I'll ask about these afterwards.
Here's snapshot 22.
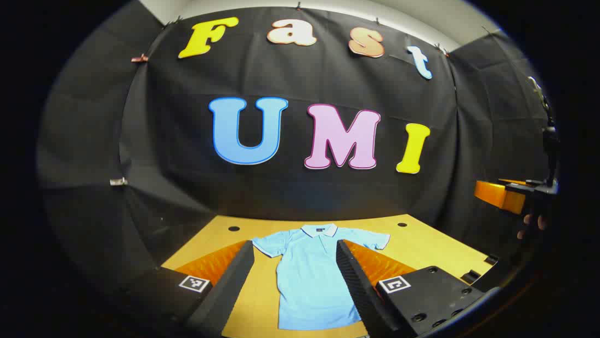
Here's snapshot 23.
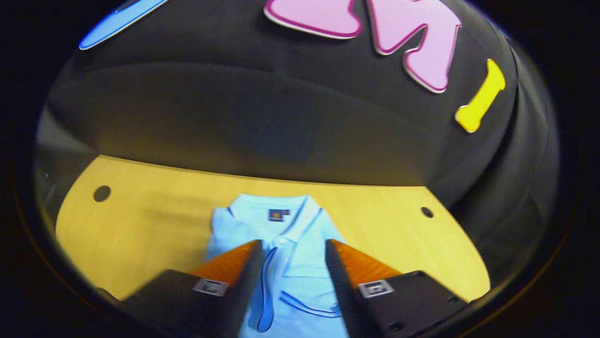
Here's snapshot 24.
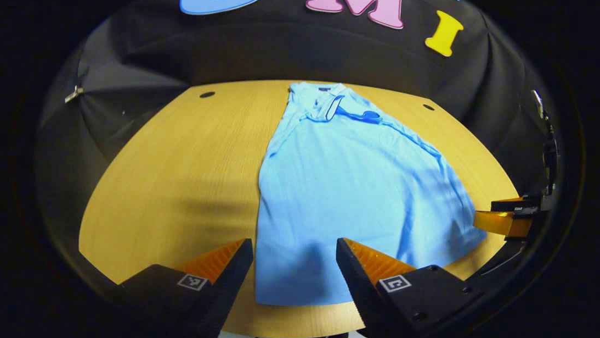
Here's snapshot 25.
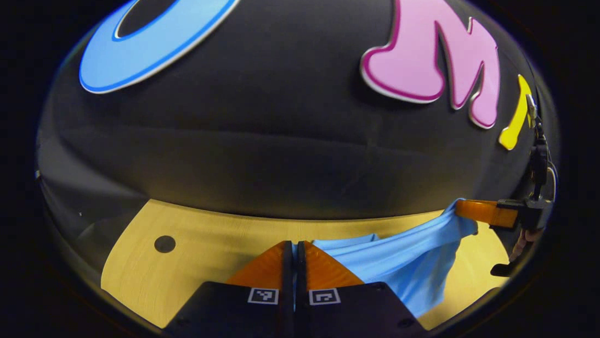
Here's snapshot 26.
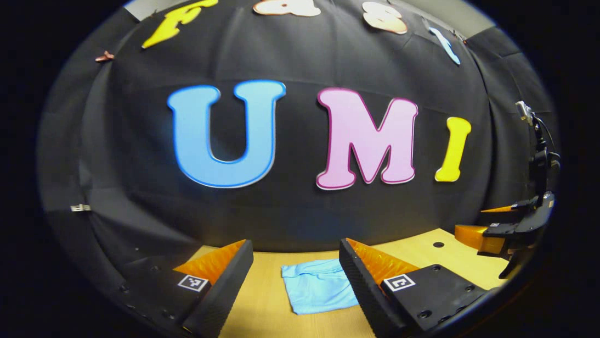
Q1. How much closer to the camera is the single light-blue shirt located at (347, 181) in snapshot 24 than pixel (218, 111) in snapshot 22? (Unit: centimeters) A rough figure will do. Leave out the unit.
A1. 40

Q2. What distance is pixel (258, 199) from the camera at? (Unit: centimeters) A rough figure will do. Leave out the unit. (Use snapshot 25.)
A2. 28

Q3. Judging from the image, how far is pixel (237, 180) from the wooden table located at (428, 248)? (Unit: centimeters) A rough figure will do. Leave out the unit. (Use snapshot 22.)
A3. 89

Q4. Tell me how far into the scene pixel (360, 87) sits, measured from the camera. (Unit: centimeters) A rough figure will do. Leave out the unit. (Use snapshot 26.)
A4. 43

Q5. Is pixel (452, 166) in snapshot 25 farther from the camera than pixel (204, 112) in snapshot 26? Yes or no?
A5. No.

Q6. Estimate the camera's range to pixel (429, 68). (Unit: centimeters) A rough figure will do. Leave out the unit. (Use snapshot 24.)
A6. 47

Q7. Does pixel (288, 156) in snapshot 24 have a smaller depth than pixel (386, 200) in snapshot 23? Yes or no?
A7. Yes.

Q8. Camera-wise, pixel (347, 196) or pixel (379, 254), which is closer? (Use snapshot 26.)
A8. pixel (379, 254)

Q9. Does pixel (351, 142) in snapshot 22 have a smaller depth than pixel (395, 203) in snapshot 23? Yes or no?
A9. No.

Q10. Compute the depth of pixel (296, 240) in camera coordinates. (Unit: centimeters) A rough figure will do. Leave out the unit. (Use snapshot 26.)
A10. 55

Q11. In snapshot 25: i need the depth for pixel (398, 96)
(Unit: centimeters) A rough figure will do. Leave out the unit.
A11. 14

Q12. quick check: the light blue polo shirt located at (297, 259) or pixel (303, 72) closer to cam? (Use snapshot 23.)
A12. pixel (303, 72)

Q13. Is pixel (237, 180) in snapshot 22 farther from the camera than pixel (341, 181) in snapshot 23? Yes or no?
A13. Yes.

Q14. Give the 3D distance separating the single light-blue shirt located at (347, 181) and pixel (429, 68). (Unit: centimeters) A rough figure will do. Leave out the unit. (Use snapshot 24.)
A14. 72

